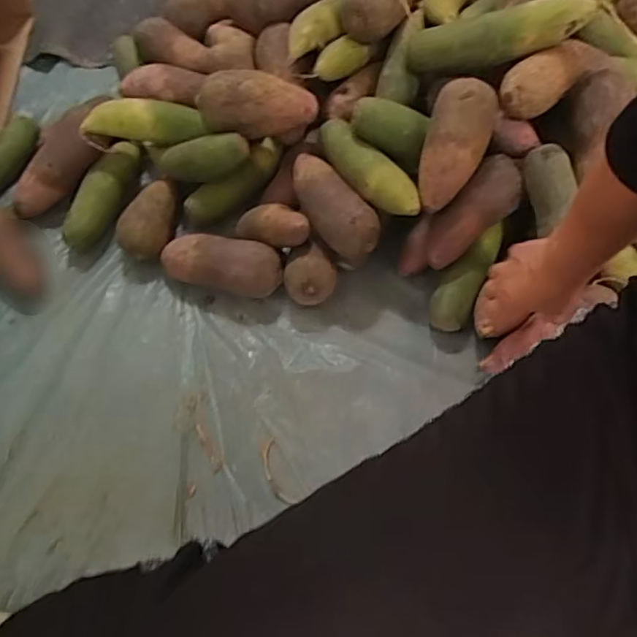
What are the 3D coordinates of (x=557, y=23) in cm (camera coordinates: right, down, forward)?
(27.1, -33.5, 62.5)

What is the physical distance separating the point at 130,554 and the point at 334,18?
70.8 cm

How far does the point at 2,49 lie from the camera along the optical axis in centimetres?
97.1

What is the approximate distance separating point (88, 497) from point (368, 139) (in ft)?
1.740

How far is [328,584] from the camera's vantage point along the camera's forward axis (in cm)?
25.0

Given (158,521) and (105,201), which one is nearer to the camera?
(158,521)

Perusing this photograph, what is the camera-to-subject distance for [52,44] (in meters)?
0.947

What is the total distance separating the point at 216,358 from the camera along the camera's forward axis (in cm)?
69.3

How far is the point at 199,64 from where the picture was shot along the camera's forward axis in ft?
2.743

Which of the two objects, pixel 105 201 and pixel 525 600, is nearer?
pixel 525 600

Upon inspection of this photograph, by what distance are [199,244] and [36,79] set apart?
528 mm

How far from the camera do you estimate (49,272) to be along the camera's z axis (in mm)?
752

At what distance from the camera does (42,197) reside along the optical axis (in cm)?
76.9

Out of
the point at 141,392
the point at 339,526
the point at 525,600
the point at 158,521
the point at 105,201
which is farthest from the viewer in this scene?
the point at 105,201

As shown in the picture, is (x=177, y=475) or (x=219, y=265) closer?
(x=177, y=475)

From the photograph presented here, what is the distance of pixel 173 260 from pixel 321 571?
20.82 inches

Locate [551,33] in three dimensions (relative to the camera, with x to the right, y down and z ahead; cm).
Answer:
(26.9, -32.9, 63.3)

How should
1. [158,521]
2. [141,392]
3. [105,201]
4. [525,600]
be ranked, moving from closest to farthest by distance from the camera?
1. [525,600]
2. [158,521]
3. [141,392]
4. [105,201]

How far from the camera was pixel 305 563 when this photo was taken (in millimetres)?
258

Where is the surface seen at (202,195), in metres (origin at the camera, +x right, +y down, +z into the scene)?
(-0.159, -0.169, 0.755)

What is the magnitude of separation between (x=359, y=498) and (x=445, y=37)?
0.597 metres

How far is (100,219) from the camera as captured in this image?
756 mm

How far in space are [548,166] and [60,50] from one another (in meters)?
0.831
